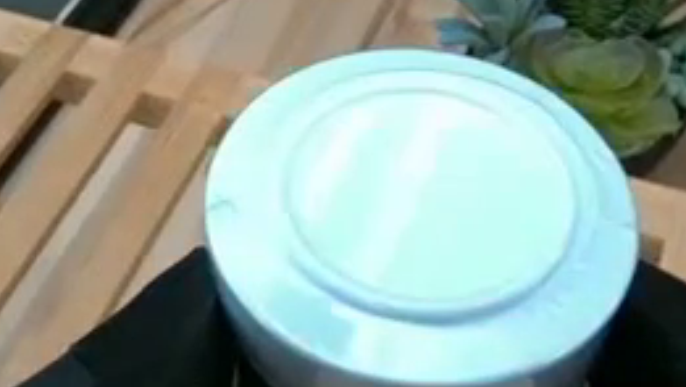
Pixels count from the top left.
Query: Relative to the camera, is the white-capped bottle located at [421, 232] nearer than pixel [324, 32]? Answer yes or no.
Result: yes
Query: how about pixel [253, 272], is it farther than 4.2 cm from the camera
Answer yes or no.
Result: yes
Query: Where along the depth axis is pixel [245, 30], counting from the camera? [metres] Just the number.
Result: 0.504
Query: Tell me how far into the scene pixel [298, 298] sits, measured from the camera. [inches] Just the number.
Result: 3.2
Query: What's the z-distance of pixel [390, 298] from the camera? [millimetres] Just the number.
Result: 81
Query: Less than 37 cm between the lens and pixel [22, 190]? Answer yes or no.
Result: yes
